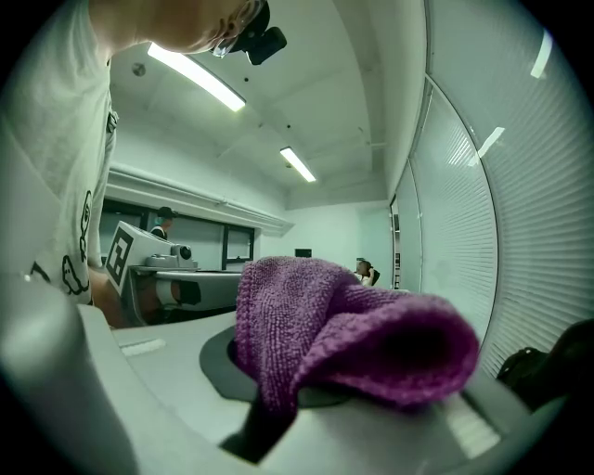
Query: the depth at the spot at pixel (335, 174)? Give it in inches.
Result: 153.8 inches
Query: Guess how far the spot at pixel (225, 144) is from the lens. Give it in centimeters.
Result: 260.1 centimeters
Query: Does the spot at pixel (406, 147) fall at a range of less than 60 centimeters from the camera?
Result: no
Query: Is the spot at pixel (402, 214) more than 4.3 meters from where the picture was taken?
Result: no
